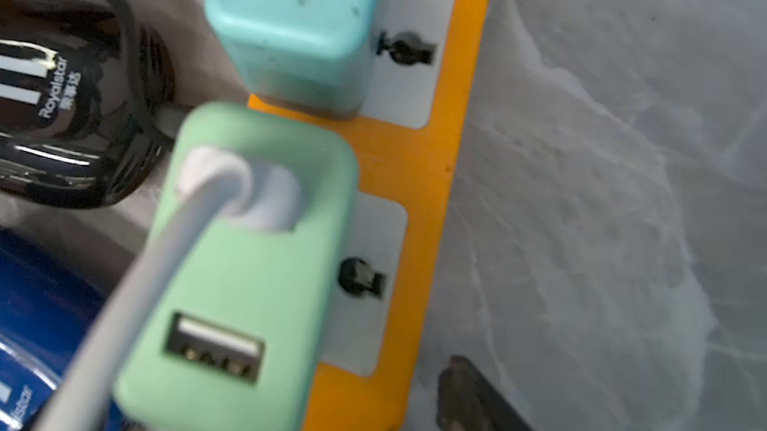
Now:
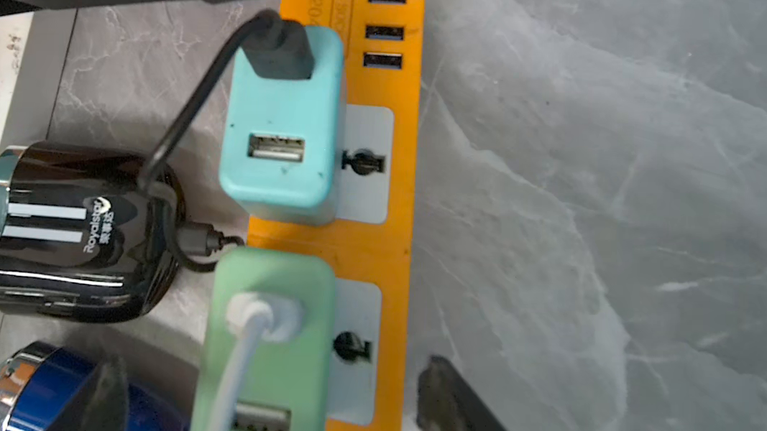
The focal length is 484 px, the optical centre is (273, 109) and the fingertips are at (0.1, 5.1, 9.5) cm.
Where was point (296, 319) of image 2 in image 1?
[287, 203]
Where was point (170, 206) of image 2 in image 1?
[149, 75]
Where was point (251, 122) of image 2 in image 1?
out of view
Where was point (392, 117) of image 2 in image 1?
out of view
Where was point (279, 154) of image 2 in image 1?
out of view
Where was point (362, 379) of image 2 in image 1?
[369, 319]
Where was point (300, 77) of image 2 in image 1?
out of view
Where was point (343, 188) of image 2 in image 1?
[376, 78]
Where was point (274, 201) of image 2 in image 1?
[281, 46]
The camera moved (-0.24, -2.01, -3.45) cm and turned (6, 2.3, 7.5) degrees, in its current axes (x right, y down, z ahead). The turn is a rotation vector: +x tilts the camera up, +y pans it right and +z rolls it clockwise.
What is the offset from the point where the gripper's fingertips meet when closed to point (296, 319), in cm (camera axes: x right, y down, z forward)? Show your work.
Same point in image 1: (287, 203)
Lens distortion: small, but non-square pixels can throw off triangulation
Estimated depth ≈ 9.2 cm
Right of the camera ≈ 0.4 cm
Down from the camera ≈ 3.7 cm
Offset = (right, down, depth) - fingertips = (0.4, 3.7, 9.2) - (0.1, 5.1, 9.5) = (0.3, -1.4, -0.3) cm
Between the fingers? maybe
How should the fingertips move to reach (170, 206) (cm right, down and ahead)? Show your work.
Same point in image 1: (149, 75)
Lens distortion: small, but non-square pixels can throw off triangulation
Estimated depth ≈ 16.4 cm
Right of the camera ≈ -3.5 cm
Down from the camera ≈ 3.1 cm
Offset = (right, down, depth) - fingertips = (-3.5, 3.1, 16.4) - (0.1, 5.1, 9.5) = (-3.6, -2.0, 6.9) cm
Between the fingers? no
